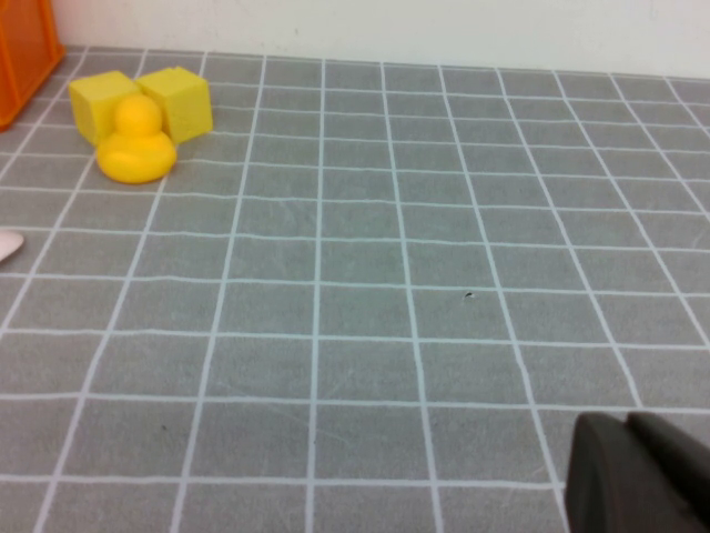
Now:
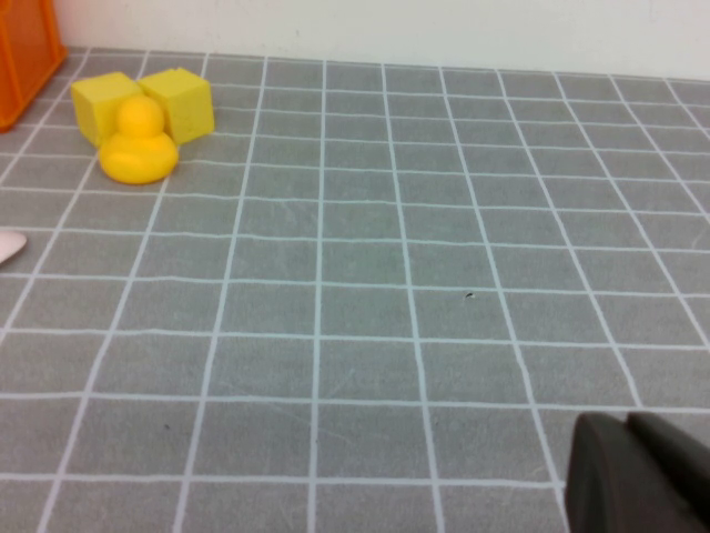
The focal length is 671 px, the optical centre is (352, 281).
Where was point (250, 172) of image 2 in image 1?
[248, 171]
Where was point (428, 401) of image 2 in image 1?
[427, 401]
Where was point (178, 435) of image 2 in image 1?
[175, 436]
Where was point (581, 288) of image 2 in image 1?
[581, 287]
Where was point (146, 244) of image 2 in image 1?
[144, 244]
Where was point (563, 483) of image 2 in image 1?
[562, 484]
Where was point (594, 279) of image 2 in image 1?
[594, 278]
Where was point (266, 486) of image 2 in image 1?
[264, 488]
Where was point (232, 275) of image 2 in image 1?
[230, 275]
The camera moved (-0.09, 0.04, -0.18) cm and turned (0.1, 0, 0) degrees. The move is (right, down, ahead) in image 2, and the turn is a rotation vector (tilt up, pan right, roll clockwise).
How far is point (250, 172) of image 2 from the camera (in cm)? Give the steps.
In image 1: (248, 171)
Lens distortion: small
Corrected for the turn = (248, 171) rotated by (-0.1, 0, 0) degrees = (248, 172)
Parallax in x = 248 - 250 = -2 px, too small to triangulate
Depth by eye: about 43.3 cm
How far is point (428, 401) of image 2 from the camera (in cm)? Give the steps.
In image 1: (427, 401)
Lens distortion: small
Corrected for the turn = (427, 401) rotated by (-0.1, 0, 0) degrees = (427, 402)
Parallax in x = 427 - 428 = -1 px, too small to triangulate
Depth by eye: about 30.8 cm
